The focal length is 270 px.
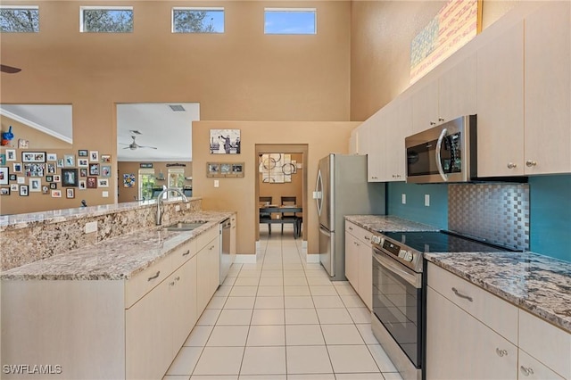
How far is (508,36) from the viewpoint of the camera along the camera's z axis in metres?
1.39

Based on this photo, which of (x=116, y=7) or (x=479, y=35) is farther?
(x=116, y=7)

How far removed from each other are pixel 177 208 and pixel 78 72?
428 centimetres

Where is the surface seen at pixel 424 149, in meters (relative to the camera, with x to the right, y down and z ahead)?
(1.11, -0.33, 2.15)

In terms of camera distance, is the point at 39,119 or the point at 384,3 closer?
the point at 384,3

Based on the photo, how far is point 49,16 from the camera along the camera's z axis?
5.49 metres

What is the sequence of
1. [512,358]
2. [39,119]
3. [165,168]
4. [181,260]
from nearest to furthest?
[512,358] → [181,260] → [39,119] → [165,168]

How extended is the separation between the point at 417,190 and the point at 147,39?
588 cm

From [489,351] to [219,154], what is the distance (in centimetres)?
432

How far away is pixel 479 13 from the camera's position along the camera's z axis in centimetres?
200

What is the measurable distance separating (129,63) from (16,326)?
5684 millimetres

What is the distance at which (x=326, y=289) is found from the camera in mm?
3447

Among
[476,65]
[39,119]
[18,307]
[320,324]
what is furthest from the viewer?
[39,119]

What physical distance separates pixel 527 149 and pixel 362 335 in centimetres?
188

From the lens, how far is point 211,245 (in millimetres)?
2963

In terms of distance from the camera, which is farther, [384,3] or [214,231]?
[384,3]

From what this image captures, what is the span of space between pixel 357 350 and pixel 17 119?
965 cm

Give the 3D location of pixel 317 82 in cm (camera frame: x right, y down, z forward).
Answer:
(67, -228, 567)

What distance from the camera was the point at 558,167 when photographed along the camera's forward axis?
1.16 m

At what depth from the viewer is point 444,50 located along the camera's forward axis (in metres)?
2.41

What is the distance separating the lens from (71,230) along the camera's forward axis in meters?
1.69

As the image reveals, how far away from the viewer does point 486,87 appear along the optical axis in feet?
5.08

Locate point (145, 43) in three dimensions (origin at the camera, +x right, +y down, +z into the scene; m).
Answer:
(-2.87, -3.02, 5.51)
